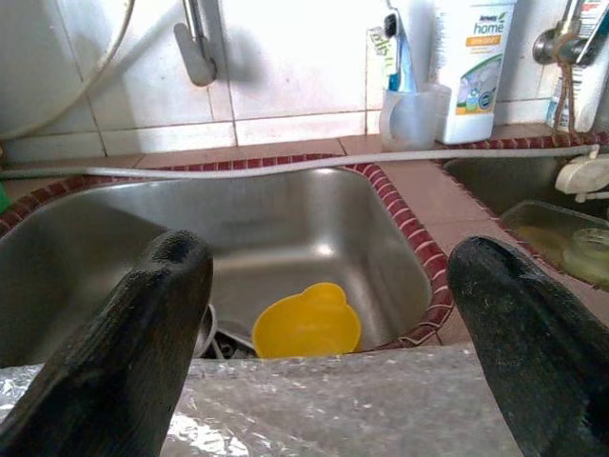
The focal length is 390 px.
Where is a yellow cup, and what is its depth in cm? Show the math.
Position in the image: (306, 322)
Endpoints: (254, 322), (358, 317)
Size in pixels = √((358 - 254)² + (322 - 317)²) = 104 px
Real size ≈ 10.5 cm
Depth = focal length × real size / size in pixels = 390 × 10.5 / 104 = 39.4 cm
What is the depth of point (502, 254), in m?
0.087
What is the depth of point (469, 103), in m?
0.478
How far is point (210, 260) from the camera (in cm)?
10.2
